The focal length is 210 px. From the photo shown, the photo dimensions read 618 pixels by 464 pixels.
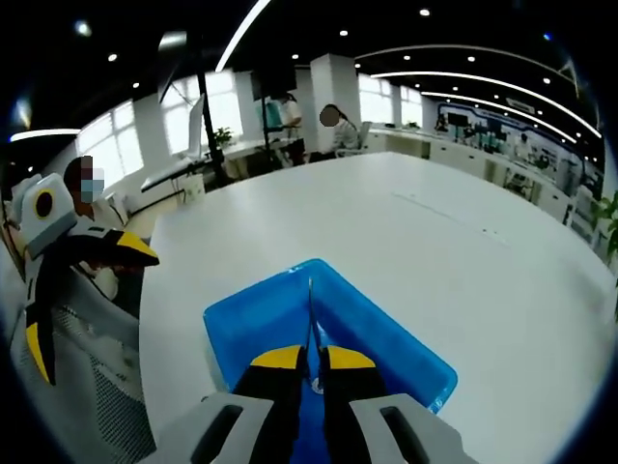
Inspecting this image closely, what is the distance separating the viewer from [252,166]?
94.03 inches

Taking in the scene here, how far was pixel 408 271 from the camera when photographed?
9.72 inches

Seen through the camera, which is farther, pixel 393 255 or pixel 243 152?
pixel 243 152

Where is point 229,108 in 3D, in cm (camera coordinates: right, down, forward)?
(-159.1, -270.0, 302.9)

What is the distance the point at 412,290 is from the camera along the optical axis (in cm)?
21.9

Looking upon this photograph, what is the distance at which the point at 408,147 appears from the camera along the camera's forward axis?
273.8 cm

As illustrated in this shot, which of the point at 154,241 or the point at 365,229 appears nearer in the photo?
the point at 365,229

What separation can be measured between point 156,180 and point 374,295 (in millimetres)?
727

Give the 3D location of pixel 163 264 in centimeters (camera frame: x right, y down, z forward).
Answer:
(-27.0, 2.9, 30.0)

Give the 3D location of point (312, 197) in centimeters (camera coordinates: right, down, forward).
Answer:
(0.2, -12.0, 47.3)

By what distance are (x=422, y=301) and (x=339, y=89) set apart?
417.6 cm

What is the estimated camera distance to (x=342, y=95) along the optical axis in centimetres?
308.2

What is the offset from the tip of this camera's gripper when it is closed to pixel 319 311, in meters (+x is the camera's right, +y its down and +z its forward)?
(0.004, 0.003, 0.077)

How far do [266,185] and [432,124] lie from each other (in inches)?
269.52

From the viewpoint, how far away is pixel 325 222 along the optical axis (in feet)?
1.203

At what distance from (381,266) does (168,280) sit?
32.1cm

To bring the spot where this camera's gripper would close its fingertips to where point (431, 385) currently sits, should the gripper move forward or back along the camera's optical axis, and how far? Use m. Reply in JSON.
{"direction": "back", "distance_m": 0.026}

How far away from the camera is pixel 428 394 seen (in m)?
0.097

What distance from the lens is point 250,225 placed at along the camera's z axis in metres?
0.381

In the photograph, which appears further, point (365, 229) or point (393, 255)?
point (365, 229)

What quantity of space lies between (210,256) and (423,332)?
1.046 feet

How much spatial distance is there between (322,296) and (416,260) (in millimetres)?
154

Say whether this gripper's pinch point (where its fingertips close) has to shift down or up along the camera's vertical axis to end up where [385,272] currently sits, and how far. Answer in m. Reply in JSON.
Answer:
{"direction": "up", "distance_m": 0.031}

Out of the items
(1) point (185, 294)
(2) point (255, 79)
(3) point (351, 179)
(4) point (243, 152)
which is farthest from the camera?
(4) point (243, 152)

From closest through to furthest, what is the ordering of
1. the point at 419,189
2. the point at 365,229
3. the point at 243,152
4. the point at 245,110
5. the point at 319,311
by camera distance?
the point at 319,311 < the point at 365,229 < the point at 419,189 < the point at 243,152 < the point at 245,110

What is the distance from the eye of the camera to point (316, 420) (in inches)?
4.53

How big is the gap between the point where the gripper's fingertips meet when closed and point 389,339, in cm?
5.5
